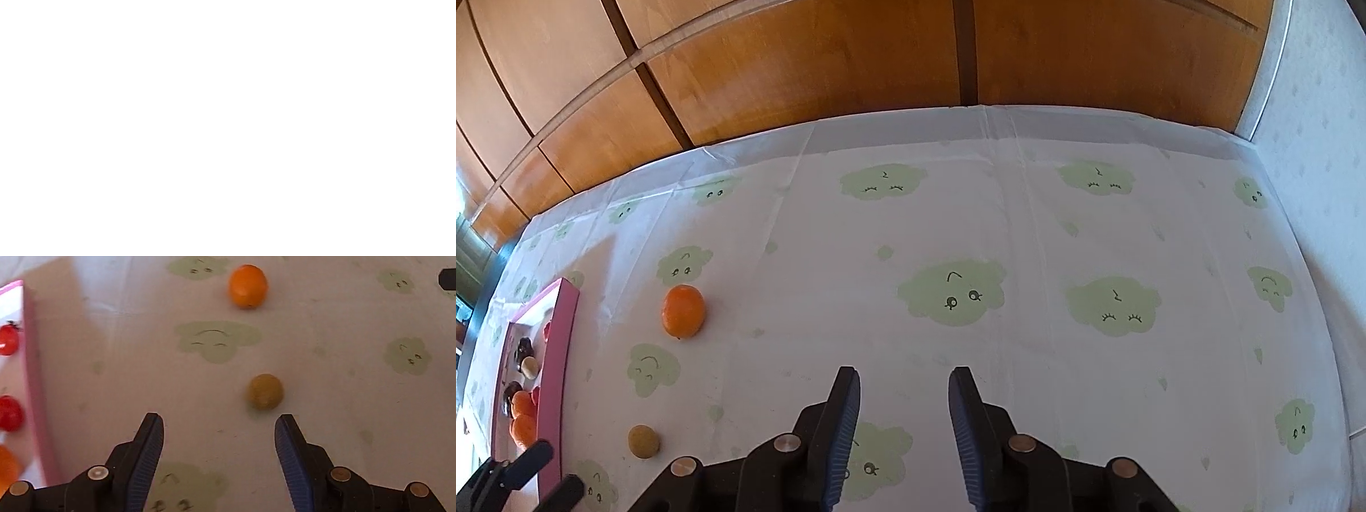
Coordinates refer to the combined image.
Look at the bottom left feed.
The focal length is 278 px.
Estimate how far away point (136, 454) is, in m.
0.085
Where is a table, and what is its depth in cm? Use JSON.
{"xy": [333, 321], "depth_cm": 23.8}
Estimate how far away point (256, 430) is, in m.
0.174
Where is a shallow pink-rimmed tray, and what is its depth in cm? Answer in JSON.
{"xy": [33, 348], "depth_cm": 19.7}
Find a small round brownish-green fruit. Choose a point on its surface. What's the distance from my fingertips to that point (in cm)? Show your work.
Where the fingertips would meet: at (217, 419), depth ≈ 13.1 cm
Small round brownish-green fruit: at (265, 391), depth ≈ 17.2 cm
Ahead = object depth − fingertip depth = 17.2 − 13.1 = 4.1 cm
Right of the fingertips ≈ 3.0 cm
Down from the fingertips ≈ -0.7 cm
Total distance = √(ahead² + right² + down²) = √(4.1² + 3.0² + (-0.7)²) = 5.1 cm
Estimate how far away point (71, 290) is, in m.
0.255
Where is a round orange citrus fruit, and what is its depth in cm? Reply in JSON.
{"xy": [248, 286], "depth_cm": 22.8}
